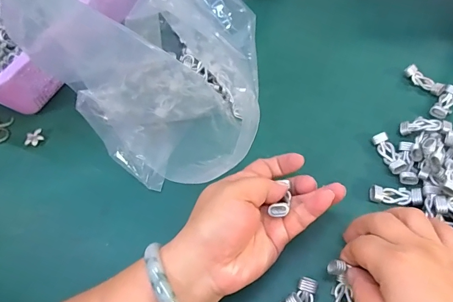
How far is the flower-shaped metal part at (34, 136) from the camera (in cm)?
37.5
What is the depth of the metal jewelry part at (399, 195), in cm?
32.4
